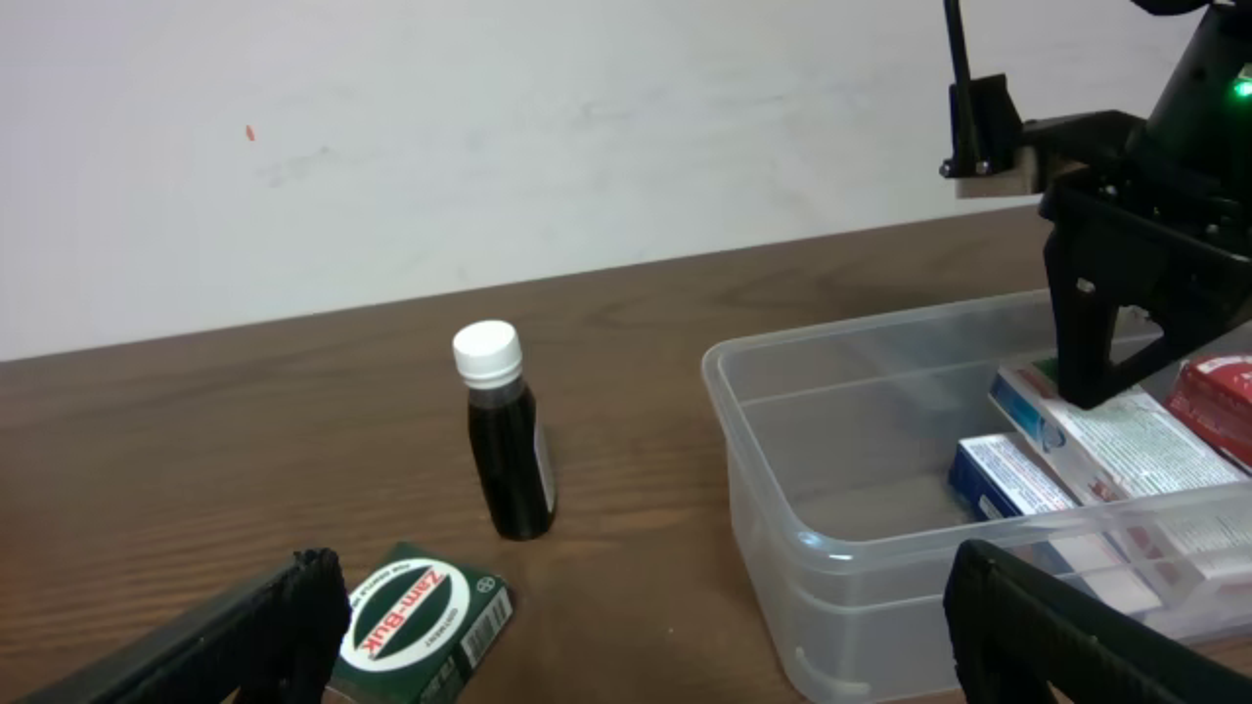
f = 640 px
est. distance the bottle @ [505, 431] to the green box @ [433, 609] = 82 millimeters
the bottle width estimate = 33 millimeters
